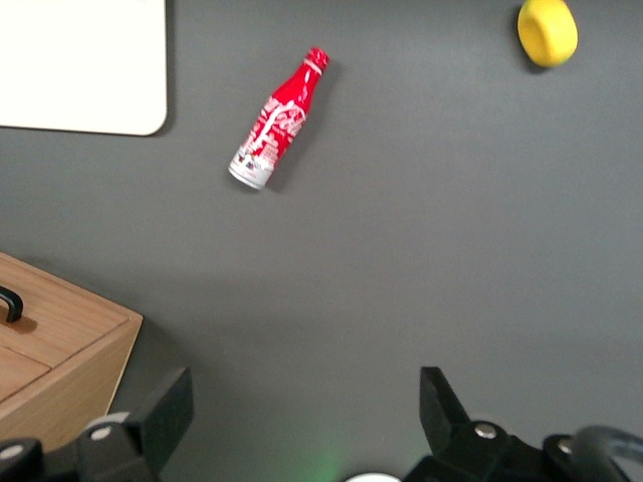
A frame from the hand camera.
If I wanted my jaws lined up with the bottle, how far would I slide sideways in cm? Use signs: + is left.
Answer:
+4.5
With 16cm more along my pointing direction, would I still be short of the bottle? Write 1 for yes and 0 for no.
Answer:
1
